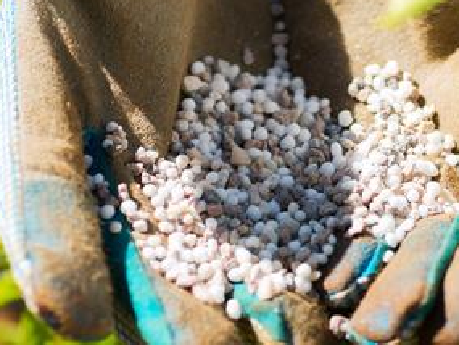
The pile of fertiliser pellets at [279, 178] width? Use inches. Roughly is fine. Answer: 5 in wide.
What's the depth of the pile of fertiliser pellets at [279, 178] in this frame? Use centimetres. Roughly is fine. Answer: The camera is 63 cm from the pile of fertiliser pellets at [279, 178].
